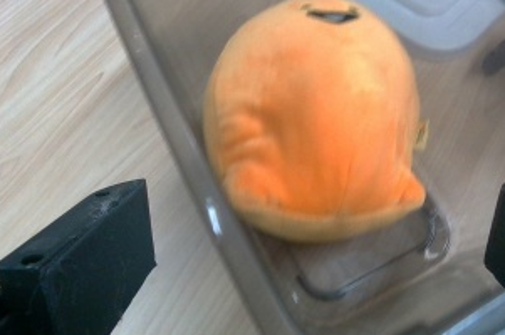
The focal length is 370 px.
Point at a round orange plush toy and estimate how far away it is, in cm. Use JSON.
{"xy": [311, 103], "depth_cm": 16.8}
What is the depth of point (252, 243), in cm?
25.1
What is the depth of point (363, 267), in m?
0.25
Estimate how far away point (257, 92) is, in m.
0.18
